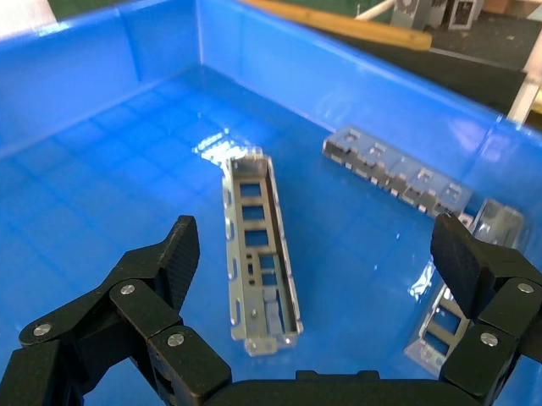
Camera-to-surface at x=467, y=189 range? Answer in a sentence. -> Judging by eye, the surface at x=467, y=189 is 0.258 m from the camera.
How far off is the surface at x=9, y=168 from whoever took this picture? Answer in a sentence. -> In this image, the depth of the surface at x=9, y=168 is roughly 0.270 m.
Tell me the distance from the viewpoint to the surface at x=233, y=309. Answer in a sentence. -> The surface at x=233, y=309 has a depth from the camera of 0.204 m.
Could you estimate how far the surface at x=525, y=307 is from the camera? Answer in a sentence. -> The z-distance from the camera to the surface at x=525, y=307 is 0.091 m.
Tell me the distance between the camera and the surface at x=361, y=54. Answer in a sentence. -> In camera coordinates, the surface at x=361, y=54 has a depth of 0.276 m.
